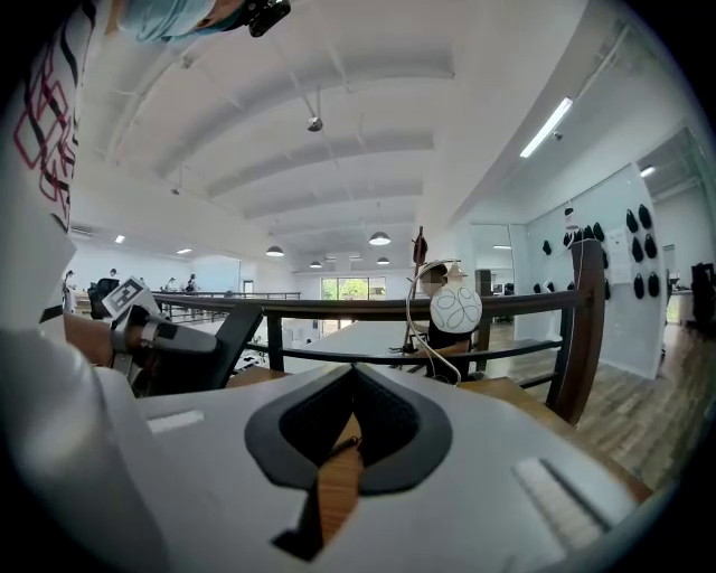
> Need to know how much deeper the point at x=399, y=163 is than the point at x=358, y=133. I need it in m. Just the number.
0.81
> How far is the point at x=491, y=155 from where the picture was taken? I need it in m. Just the number.
1.11
> Give me the range from the camera to the point at x=257, y=141. I need it in m. Just the number.
2.39
> the camera and the point at x=304, y=170 less than 2 metres apart?
nope
> The point at x=370, y=292 to the point at x=304, y=170, how far? I need it in m. Just the number.
4.55
> What's the range from the camera to the point at x=266, y=212? I need it in m. Just the number.
4.65
> What depth would a depth sensor at the camera report for the point at x=370, y=292? I need it in m. Just the number.
6.37
